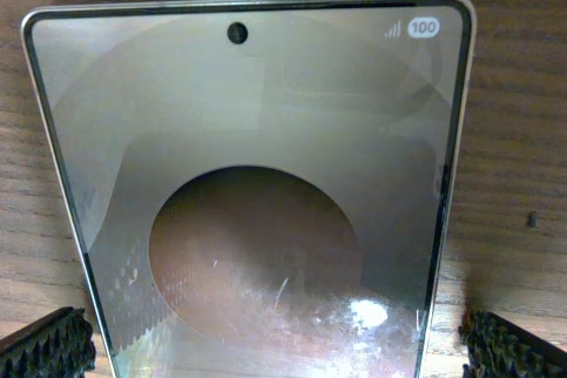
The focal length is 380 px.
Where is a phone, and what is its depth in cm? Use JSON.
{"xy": [252, 116], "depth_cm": 6.7}
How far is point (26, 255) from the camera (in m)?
0.092
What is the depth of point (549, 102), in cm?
7.4
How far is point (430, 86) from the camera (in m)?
0.066
